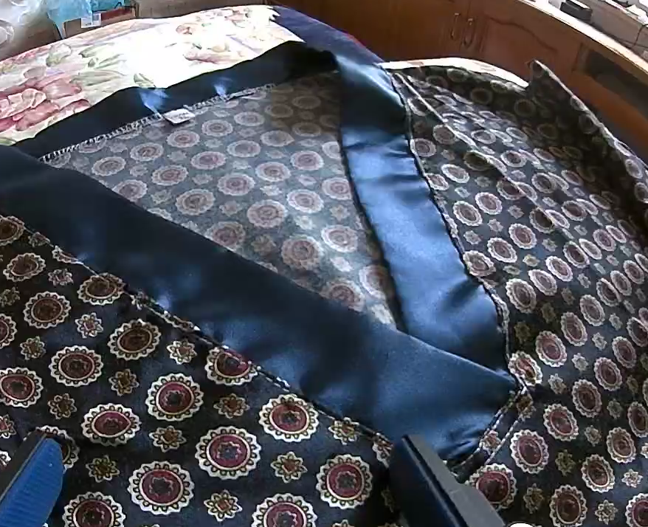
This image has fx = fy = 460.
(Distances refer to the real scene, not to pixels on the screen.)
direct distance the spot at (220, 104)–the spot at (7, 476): 210 millimeters
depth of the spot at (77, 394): 112 millimeters
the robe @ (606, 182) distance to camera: 260 millimeters
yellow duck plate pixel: Can't see any yellow duck plate
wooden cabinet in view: Yes
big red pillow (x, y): Not found
